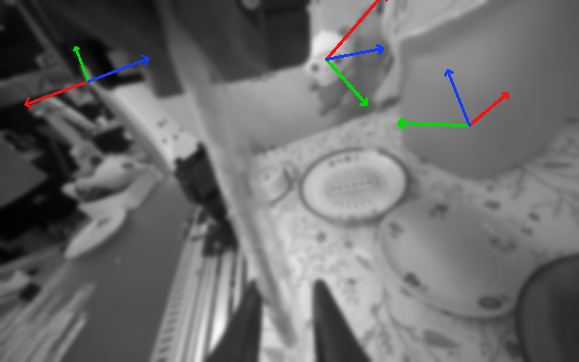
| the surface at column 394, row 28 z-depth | 12 in |
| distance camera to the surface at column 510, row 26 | 8 in |
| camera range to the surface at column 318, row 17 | 21 in |
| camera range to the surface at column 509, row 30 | 8 in |
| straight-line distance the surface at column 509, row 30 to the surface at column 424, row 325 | 12 in |
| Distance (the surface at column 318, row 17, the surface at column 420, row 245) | 21 in |
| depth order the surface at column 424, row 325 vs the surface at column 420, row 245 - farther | the surface at column 420, row 245 |
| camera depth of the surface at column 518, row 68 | 9 in |
